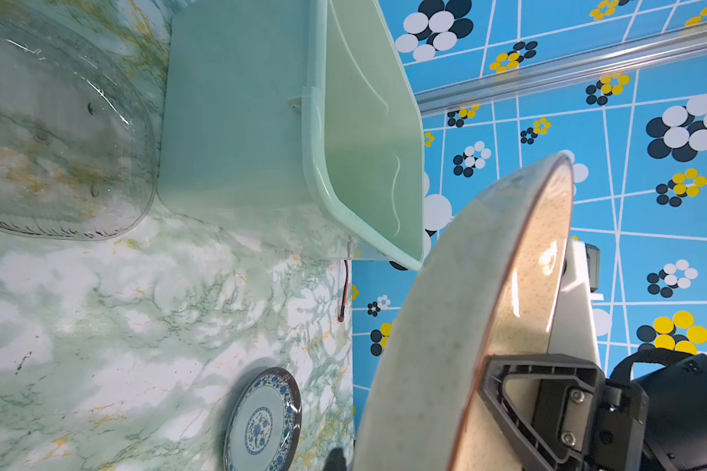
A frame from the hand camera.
Is my hand over to the right of the white dark-rimmed plate at x=267, y=412?
1. Yes
2. No
1
Does the pale green plastic bin at x=293, y=137 lie more than 50 centimeters away from the gripper's fingertips in a direct line?
1. Yes
2. No
2
Is the white dark-rimmed plate at x=267, y=412 farther from the camera or closer to it than the pale green plastic bin at x=293, y=137?
1. farther
2. closer
1
The pale green plastic bin at x=293, y=137 is the goal: which vertical direction on screen gets the white dark-rimmed plate at x=267, y=412 there?
1. up
2. down
1
